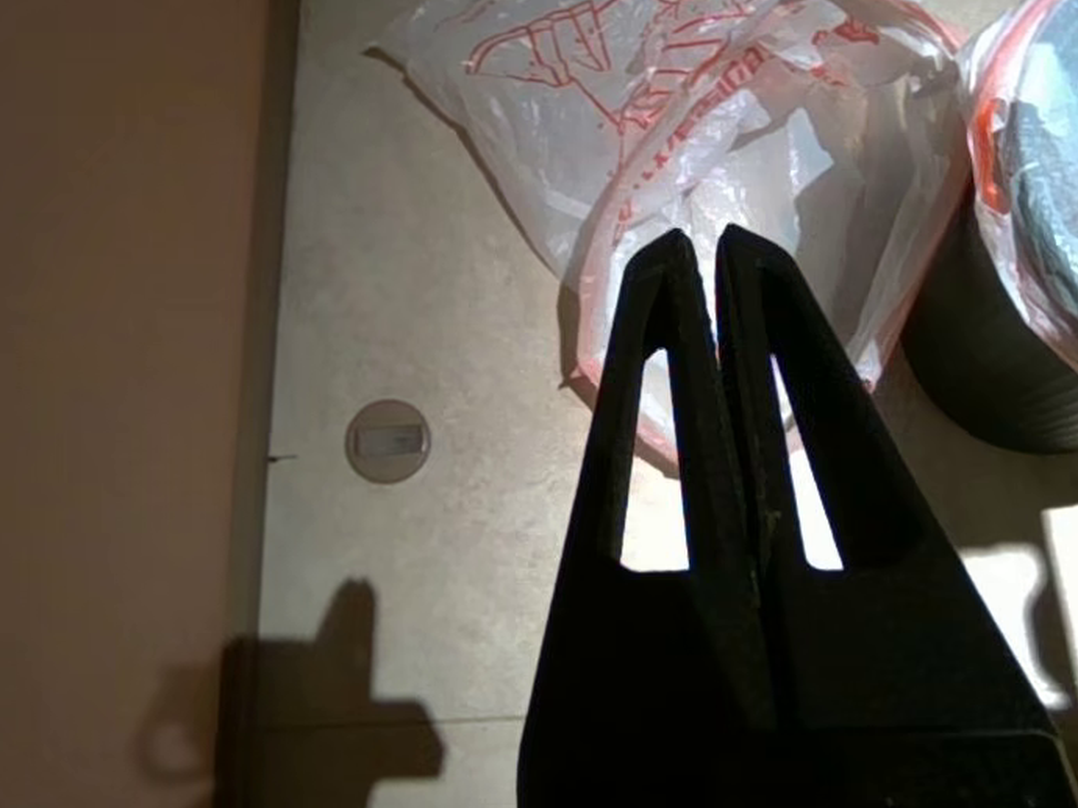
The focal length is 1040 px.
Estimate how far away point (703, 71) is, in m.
0.762
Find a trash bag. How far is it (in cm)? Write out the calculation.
Position in the image: (688, 78)
Opposite edges: (538, 249), (937, 20)
Size in pixels = √((937 − 538)² + (249 − 20)²) = 460 px
True size ≈ 32.7 cm
Distance from the camera = focal length × true size ÷ size in pixels = 1040 × 32.7 ÷ 460 = 73.9 cm
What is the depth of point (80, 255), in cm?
46.7
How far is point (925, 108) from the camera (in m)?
0.655
